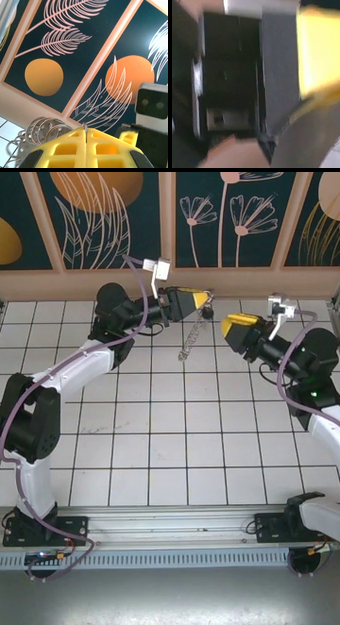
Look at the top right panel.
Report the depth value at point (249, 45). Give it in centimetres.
Looks like 18.0 centimetres.
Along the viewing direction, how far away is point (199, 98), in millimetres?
Around 172 millimetres.
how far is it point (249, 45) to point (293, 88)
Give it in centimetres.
Close to 5.3 centimetres.
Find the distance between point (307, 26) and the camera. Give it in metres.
0.131 metres.
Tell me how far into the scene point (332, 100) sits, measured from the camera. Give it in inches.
About 5.4 inches from the camera.
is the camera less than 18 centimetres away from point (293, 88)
Yep.
